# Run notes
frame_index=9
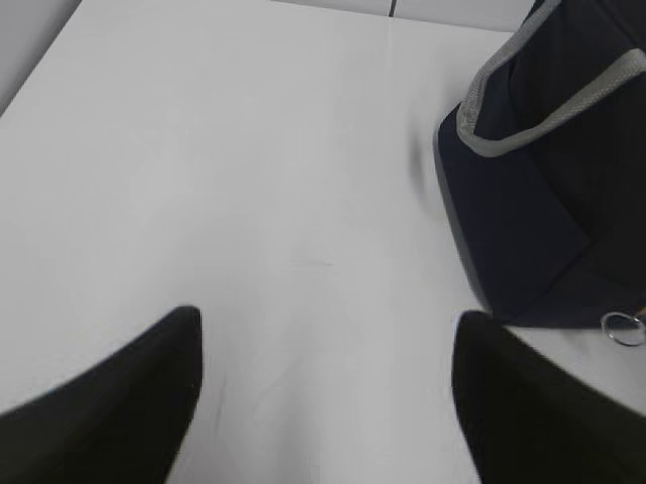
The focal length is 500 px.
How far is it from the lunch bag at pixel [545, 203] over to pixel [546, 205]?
about 2 millimetres
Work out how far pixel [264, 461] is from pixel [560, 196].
about 257 millimetres
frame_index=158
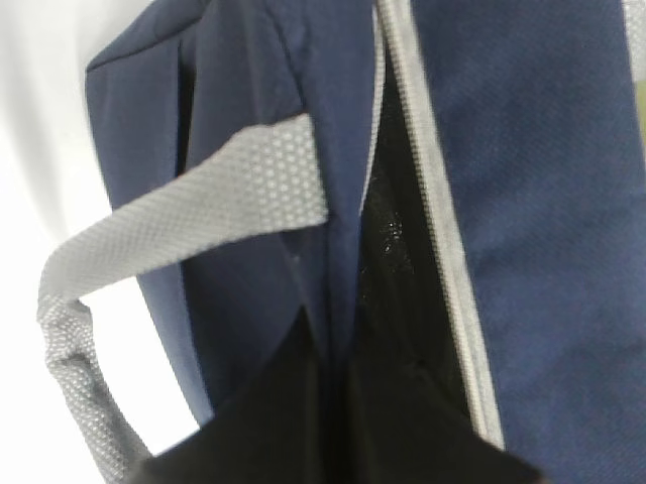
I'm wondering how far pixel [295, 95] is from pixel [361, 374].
about 51 millimetres
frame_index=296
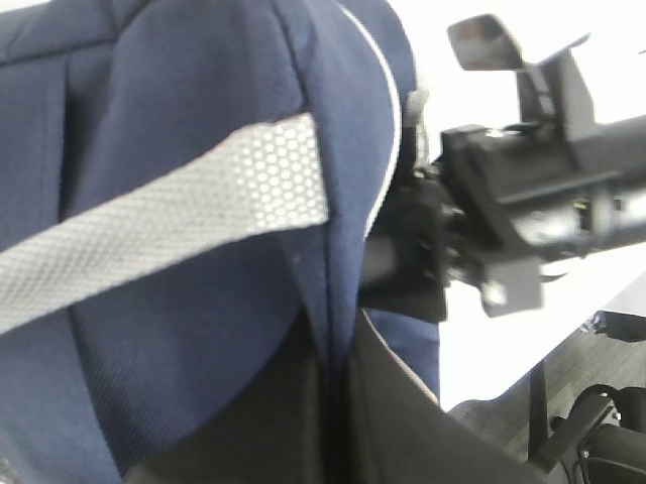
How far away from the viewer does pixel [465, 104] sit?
about 444 millimetres
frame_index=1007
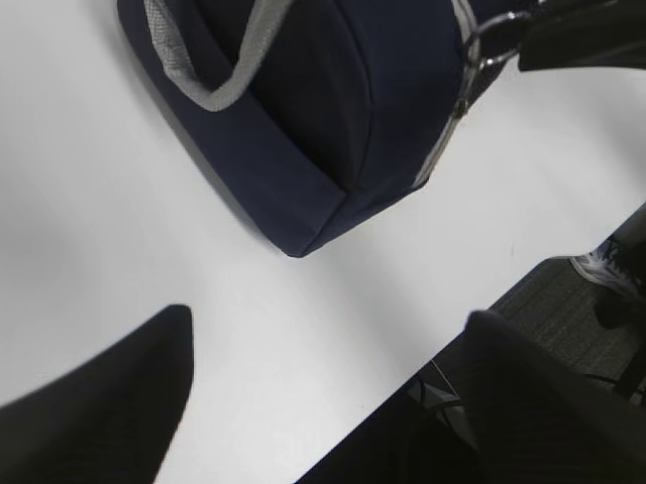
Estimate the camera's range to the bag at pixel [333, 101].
about 215 millimetres
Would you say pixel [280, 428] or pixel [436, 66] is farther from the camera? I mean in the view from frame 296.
pixel [436, 66]
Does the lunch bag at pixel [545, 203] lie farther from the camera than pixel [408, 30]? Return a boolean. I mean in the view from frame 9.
false
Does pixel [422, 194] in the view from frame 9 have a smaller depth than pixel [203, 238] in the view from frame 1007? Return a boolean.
false
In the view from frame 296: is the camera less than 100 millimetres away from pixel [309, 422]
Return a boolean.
true
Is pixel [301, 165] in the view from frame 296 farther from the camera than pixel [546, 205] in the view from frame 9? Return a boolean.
false
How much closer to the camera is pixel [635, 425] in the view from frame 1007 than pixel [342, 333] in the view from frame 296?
25 millimetres
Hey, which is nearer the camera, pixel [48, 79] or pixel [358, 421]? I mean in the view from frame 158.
pixel [358, 421]
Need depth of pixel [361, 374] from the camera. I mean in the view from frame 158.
about 85 millimetres
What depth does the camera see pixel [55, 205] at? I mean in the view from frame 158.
about 268 millimetres
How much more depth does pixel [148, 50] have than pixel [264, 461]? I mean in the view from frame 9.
about 254 millimetres
